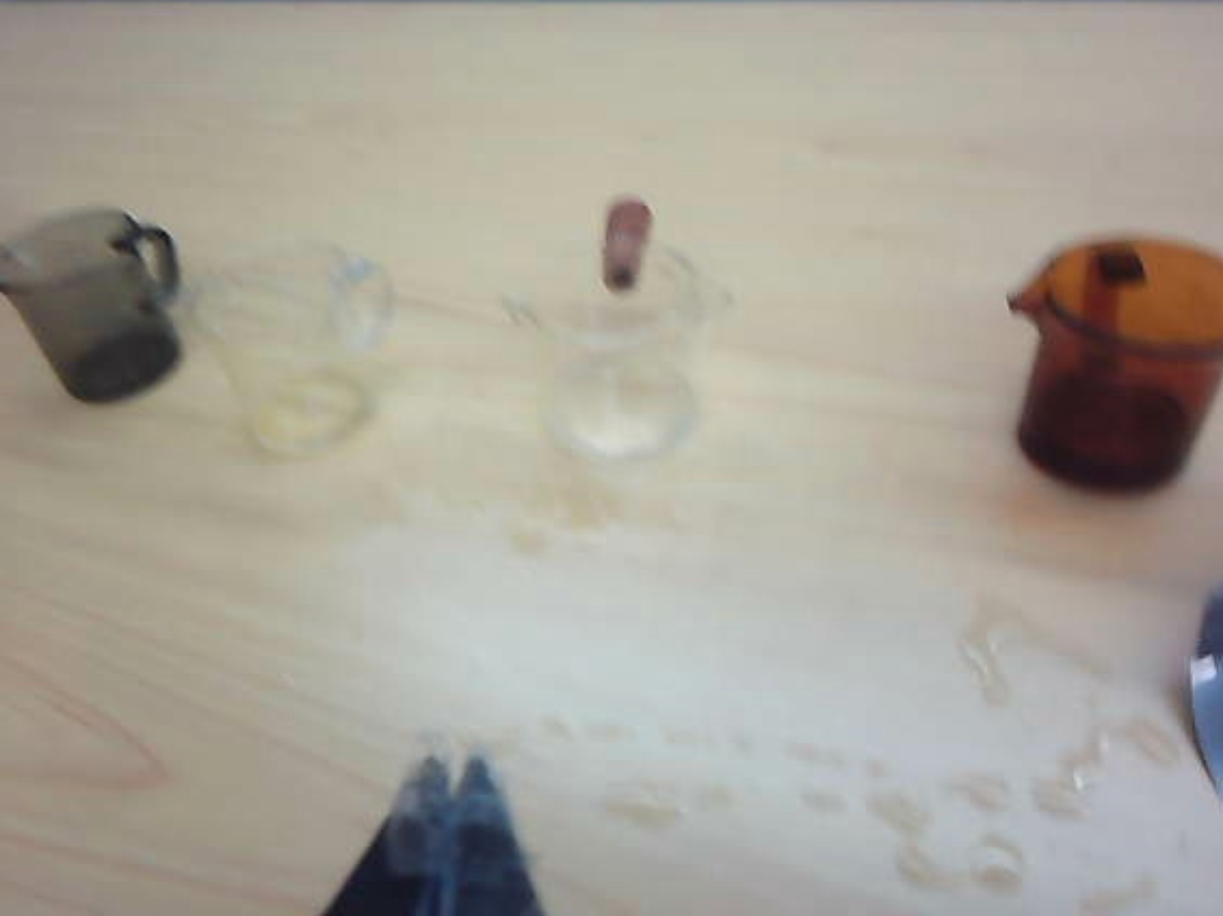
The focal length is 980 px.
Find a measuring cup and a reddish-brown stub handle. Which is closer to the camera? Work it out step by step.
Measuring cup: pixel (1131, 310), depth: about 30.9 cm
Reddish-brown stub handle: pixel (630, 217), depth: about 38.5 cm
Depths: 30.9 < 38.5
Closer to the camera: measuring cup
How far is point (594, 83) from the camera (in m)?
0.589
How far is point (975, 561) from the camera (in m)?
0.294
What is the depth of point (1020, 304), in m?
0.292
